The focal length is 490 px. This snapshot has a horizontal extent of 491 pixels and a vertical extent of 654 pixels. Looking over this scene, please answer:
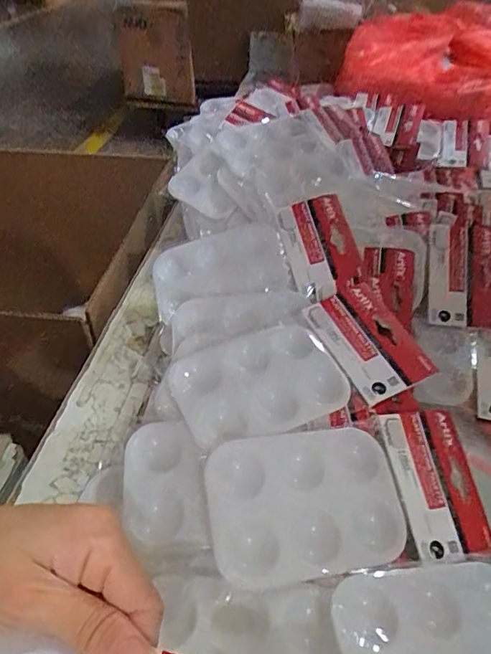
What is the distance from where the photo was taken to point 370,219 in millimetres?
495

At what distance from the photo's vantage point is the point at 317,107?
641 mm

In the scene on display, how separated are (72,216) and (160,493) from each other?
94.3cm

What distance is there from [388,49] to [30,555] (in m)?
0.754

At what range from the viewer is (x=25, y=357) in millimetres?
610

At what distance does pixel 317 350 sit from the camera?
38.6cm

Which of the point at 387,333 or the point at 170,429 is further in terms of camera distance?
the point at 387,333

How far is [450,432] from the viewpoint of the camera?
35.8cm

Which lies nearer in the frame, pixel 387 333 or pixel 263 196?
pixel 387 333

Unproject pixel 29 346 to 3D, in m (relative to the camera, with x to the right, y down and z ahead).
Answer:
(-0.268, 0.025, 0.613)

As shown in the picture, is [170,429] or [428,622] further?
[170,429]

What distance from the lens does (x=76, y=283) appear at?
1.081m

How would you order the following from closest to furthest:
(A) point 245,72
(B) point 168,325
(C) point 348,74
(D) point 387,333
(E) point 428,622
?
(E) point 428,622
(D) point 387,333
(B) point 168,325
(C) point 348,74
(A) point 245,72

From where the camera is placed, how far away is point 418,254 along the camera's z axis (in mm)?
467

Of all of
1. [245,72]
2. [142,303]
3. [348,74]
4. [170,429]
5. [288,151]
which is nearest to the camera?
[170,429]

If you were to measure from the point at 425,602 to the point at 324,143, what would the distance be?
0.499 meters

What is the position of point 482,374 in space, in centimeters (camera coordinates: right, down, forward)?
(19.8, 4.0, 41.4)

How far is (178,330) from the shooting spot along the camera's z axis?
1.428ft

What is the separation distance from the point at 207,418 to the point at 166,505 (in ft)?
0.200

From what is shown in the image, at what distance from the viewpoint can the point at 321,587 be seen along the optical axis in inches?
11.24

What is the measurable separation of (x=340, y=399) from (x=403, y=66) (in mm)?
592

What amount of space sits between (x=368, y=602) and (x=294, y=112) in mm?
574

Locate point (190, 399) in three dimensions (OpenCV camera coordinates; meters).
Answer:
(-0.039, 0.051, 0.348)
